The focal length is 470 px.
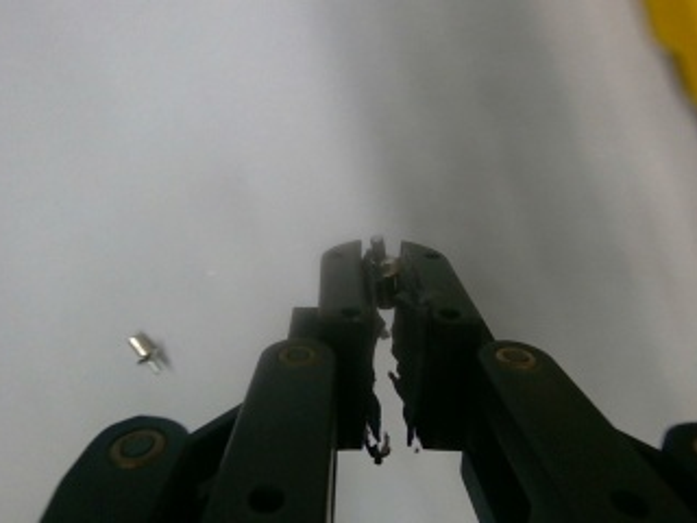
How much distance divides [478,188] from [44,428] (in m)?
0.195

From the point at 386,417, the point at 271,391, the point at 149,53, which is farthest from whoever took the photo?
the point at 386,417

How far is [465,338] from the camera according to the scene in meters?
0.079

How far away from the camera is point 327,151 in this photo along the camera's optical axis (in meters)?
0.176

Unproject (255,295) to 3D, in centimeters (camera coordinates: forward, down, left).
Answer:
(18.1, 1.3, 3.6)

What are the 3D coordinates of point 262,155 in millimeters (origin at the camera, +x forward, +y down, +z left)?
(174, -39, 32)

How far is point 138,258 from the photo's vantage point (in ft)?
0.579

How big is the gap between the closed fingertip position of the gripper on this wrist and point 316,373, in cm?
4.4

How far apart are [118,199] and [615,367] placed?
206 mm

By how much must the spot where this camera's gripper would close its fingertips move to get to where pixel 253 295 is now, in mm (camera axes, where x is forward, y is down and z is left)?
(69, 5, 42)

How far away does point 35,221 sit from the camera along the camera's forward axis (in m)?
0.172

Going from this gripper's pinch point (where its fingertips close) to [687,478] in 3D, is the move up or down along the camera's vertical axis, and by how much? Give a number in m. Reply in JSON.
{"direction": "down", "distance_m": 0.017}

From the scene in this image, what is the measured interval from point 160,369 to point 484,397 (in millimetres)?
148

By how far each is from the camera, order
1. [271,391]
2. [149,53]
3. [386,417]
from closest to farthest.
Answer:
[271,391] < [149,53] < [386,417]

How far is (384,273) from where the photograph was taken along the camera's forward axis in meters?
0.113

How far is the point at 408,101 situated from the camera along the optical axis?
0.175 metres

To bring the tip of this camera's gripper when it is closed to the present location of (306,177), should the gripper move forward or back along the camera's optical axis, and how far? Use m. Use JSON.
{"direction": "forward", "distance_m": 0.064}

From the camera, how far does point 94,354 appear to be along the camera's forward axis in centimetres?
18.1

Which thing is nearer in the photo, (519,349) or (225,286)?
(519,349)

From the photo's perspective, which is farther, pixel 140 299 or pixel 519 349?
pixel 140 299

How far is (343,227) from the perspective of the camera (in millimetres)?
180

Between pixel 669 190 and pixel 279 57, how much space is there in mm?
157

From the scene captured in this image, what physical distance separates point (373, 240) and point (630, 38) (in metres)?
0.121

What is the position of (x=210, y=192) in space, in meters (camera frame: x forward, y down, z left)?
(0.175, -0.026, 0.052)

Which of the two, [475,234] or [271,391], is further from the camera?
[475,234]

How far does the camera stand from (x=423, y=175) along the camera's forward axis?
18.0 centimetres

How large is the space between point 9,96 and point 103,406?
0.121 meters
